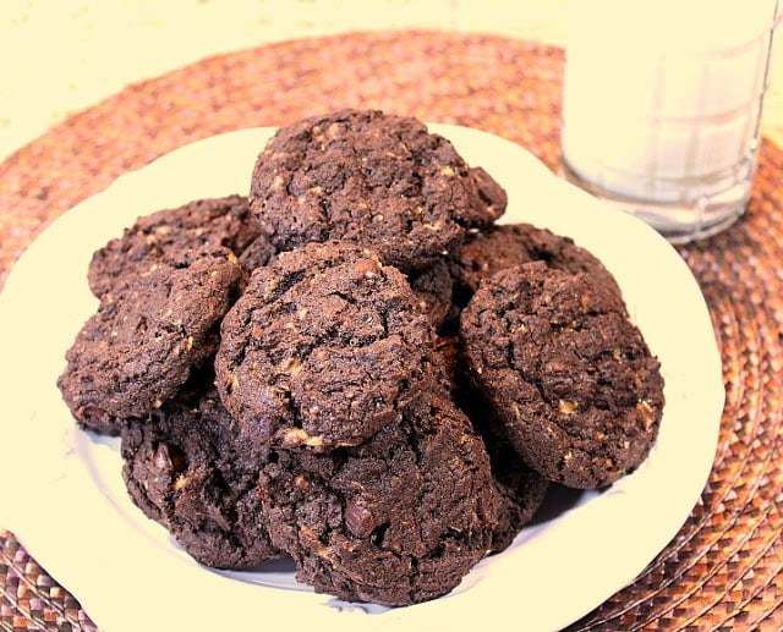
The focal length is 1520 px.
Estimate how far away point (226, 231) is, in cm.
47.4
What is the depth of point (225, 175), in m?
0.536
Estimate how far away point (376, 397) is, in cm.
39.4
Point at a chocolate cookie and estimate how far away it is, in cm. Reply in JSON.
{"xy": [367, 186], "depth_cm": 45.1}
